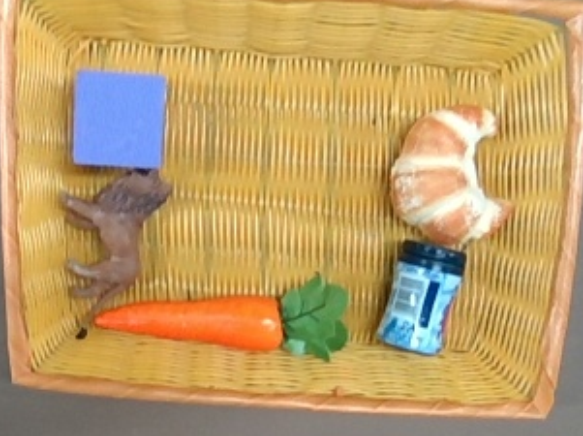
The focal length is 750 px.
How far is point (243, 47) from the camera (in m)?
0.541
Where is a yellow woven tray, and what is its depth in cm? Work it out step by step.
Location: (299, 82)
Edges: (0, 179), (580, 210)
Span in pixels = √((580 - 0)² + (210 - 179)²) = 581 px
Physical span ≈ 39.5 cm
Distance = focal length · physical span / span in pixels = 750 · 39.5 / 581 = 51.0 cm
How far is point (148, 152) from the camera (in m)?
0.501
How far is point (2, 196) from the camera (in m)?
0.507
